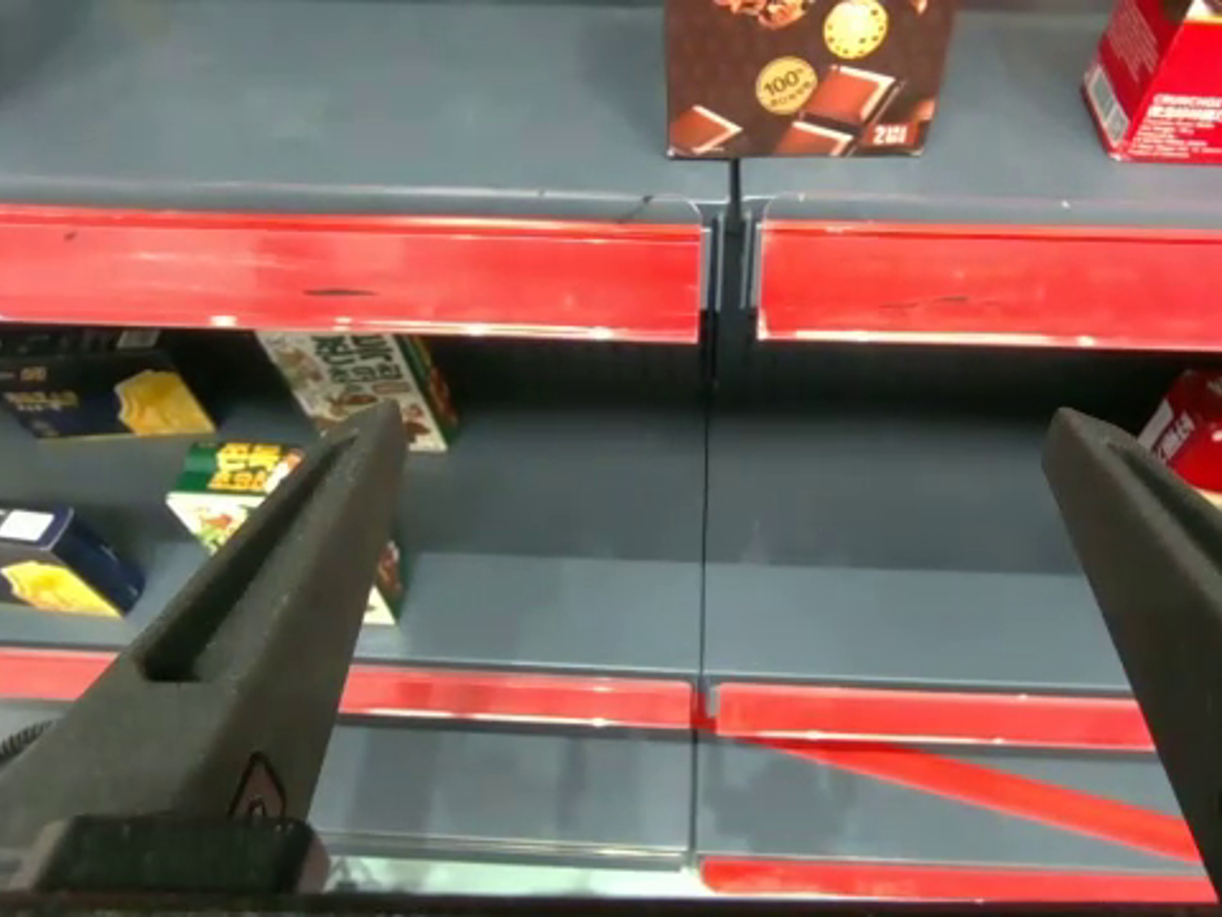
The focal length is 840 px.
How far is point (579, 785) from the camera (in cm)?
93.4
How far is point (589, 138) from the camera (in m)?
0.305
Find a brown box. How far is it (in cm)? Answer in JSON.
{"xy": [803, 75], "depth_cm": 27.2}
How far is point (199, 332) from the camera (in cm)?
70.8
